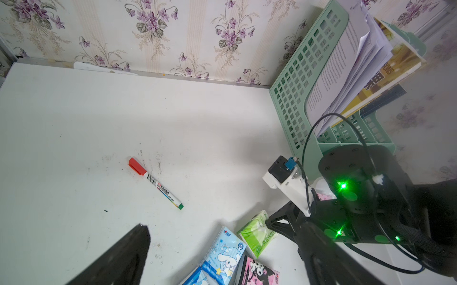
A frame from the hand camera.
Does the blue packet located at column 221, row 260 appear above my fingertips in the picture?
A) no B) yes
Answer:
A
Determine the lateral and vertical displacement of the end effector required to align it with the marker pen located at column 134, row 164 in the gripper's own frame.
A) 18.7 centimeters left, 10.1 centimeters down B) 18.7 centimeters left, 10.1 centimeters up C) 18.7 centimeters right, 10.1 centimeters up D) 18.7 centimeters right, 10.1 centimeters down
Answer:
A
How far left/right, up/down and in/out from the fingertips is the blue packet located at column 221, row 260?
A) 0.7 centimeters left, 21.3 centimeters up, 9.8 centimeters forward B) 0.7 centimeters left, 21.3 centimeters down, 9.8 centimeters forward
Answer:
B
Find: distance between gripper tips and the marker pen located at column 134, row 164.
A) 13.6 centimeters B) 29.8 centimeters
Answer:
B
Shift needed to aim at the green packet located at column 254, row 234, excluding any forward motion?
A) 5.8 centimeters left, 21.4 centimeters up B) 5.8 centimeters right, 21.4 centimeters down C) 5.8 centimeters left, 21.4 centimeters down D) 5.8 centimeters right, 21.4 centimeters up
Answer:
B
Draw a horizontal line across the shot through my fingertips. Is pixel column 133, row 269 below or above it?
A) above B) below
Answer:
B
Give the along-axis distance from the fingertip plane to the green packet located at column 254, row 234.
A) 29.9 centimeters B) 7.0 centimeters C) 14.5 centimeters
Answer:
C
